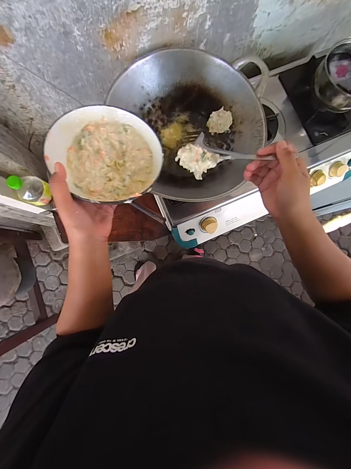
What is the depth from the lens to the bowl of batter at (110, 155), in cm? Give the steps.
Edges: (43, 155), (163, 155)
Physical size across the line of sight ≈ 19.5 cm
Size in the image = 163 - 43 = 120 px
Focal length ≈ 200 px
Distance from the camera = focal length * physical size / size in the image = 200 * 19.5 / 120 = 32.5 cm
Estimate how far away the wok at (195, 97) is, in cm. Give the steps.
Edges: (106, 104), (261, 104)
Physical size across the line of sight ≈ 39.2 cm
Size in the image = 261 - 106 = 155 px
Distance from the camera = focal length * physical size / size in the image = 200 * 39.2 / 155 = 50.6 cm
